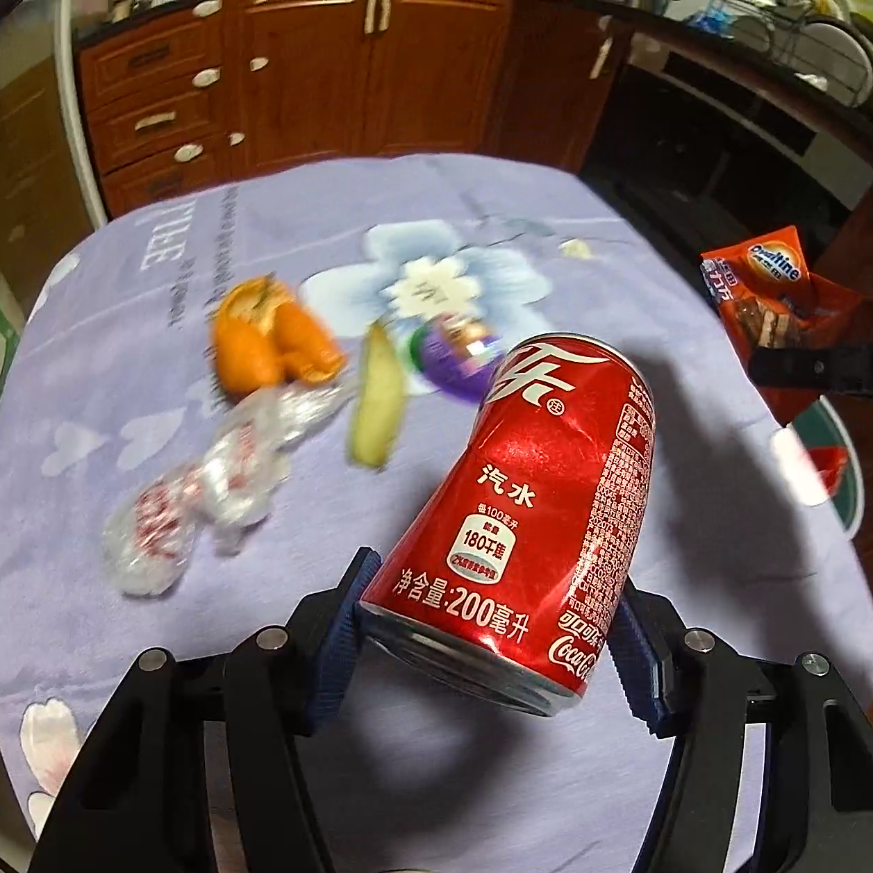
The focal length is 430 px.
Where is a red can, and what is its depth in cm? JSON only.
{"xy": [496, 594], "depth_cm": 7.3}
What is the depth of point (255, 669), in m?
0.062
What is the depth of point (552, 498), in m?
0.087
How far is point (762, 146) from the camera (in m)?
0.453
